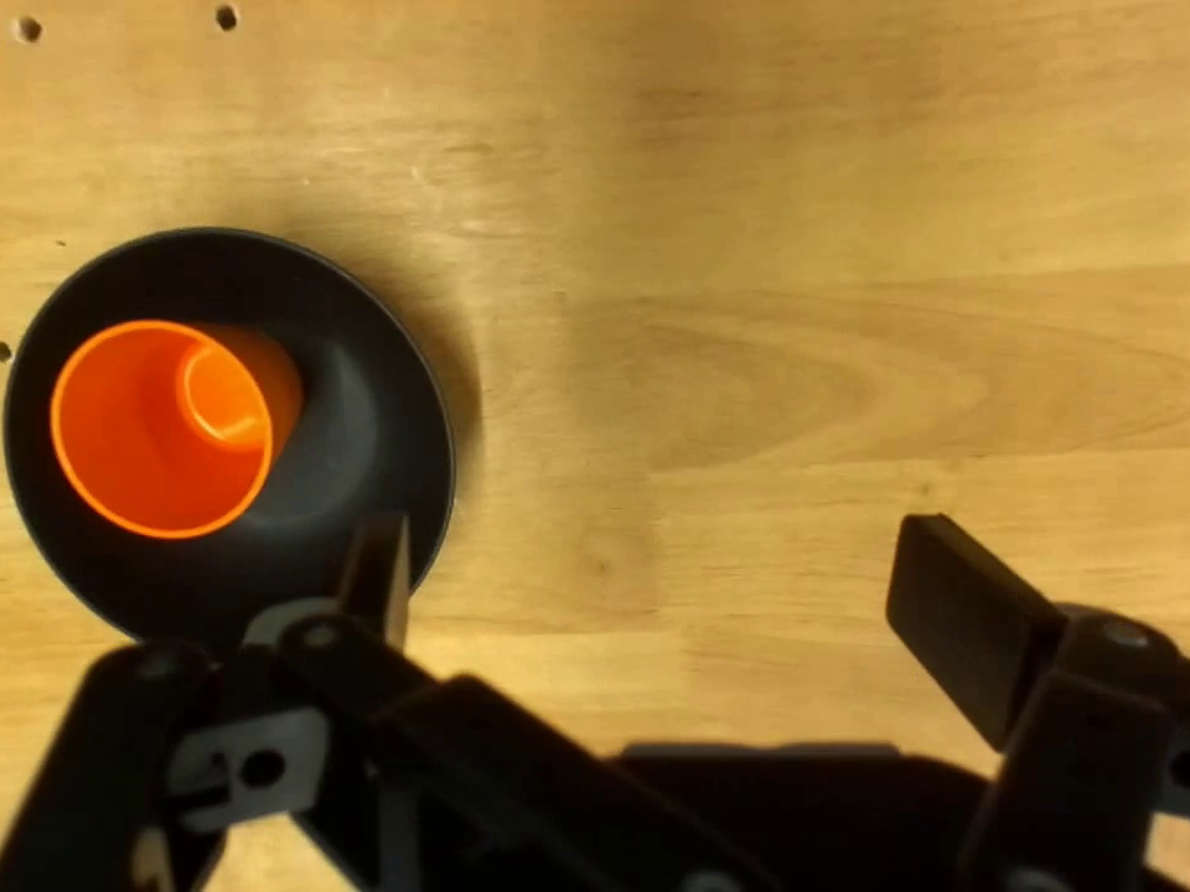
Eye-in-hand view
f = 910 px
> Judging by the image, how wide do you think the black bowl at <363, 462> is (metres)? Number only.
0.178
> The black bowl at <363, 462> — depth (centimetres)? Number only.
41.2
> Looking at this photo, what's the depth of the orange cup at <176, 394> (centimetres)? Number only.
39.9
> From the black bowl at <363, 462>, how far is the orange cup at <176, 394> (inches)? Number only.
3.4
